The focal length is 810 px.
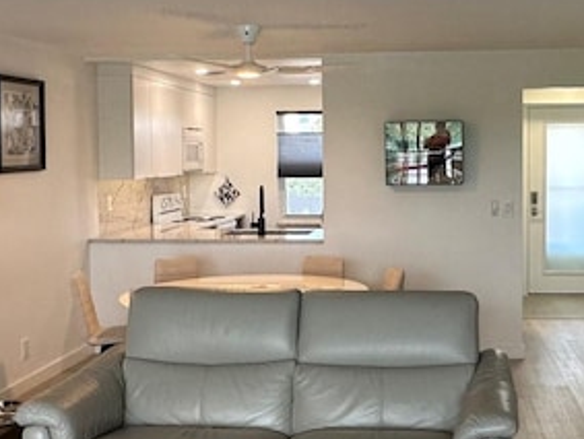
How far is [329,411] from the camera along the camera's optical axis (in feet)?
11.3

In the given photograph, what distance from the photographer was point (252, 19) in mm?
4653

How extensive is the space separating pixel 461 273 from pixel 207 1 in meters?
3.17

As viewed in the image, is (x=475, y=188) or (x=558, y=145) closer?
(x=475, y=188)

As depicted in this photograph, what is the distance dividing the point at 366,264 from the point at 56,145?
2499 millimetres

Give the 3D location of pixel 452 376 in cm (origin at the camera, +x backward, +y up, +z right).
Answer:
(-343, -67, 69)

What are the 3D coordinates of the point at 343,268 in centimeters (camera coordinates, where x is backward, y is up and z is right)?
(-629, -38, 41)

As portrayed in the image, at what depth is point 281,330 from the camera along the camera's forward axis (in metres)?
3.68

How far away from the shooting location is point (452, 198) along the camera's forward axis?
6.29m

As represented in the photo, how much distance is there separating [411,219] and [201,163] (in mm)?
2762

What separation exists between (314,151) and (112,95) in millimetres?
2700

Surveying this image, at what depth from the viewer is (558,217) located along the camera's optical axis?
9.02 meters

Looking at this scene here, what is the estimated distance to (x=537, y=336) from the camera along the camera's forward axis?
7.02 meters

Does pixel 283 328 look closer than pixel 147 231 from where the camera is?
Yes

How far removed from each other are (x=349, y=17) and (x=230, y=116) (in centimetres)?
438

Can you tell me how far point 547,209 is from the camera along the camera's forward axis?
9017 millimetres

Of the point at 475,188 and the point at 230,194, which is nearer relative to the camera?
the point at 475,188

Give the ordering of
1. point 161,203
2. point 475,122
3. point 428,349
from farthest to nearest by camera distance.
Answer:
point 161,203
point 475,122
point 428,349

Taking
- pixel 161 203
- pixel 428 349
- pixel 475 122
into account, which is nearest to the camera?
pixel 428 349

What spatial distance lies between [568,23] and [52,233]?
387 centimetres

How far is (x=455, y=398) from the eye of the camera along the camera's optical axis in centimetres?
336

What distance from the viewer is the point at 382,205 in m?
6.39

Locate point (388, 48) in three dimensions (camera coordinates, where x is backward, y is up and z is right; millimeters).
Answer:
(-6023, 1283, 731)
